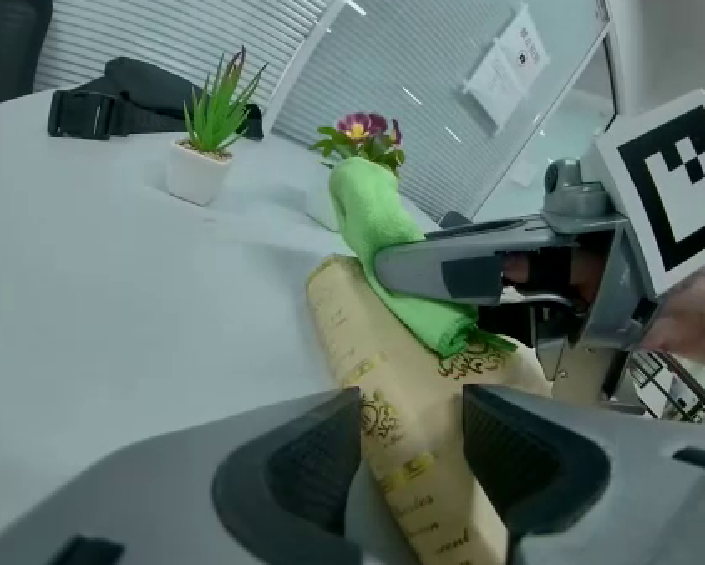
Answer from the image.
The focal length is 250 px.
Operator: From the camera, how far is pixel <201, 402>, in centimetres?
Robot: ~10cm
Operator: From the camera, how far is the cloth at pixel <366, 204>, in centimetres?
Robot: ~15cm
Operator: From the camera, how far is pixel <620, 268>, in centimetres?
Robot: ~6cm
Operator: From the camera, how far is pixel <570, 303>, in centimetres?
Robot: ~9cm
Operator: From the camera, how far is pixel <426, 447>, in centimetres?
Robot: ~9cm
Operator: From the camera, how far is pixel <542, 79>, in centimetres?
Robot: ~75cm
